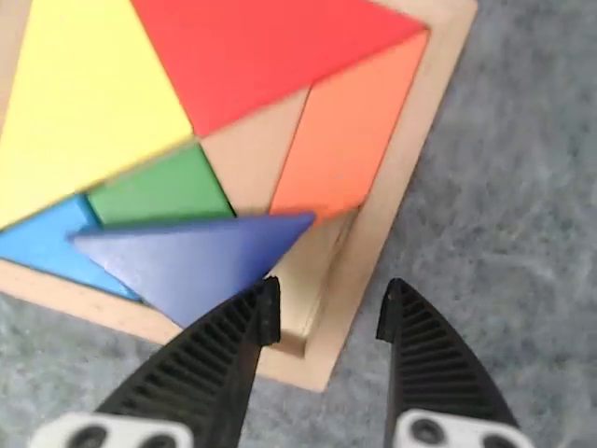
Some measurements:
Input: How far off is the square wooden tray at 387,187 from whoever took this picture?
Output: roughly 12.3 cm
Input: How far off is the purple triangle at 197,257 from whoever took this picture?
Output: roughly 11.9 cm
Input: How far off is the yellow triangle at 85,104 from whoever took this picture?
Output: roughly 11.6 cm
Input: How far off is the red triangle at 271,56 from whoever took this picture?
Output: roughly 11.5 cm
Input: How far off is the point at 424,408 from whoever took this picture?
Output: roughly 8.1 cm
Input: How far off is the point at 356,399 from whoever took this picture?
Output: roughly 14.3 cm
